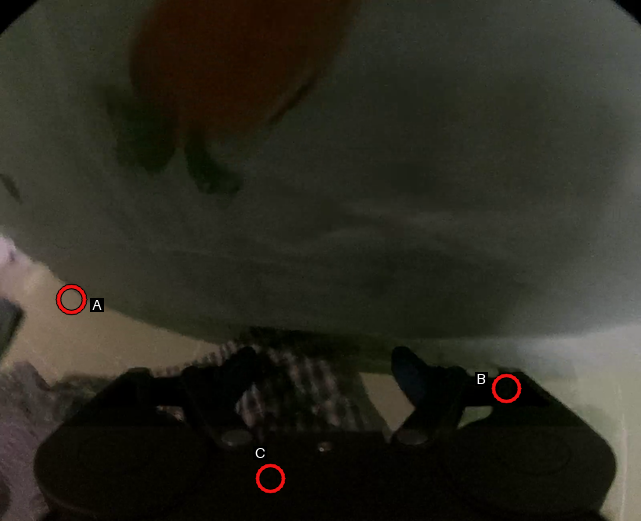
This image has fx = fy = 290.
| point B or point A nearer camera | point B |
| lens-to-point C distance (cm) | 4.5 |
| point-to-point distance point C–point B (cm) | 7.2 |
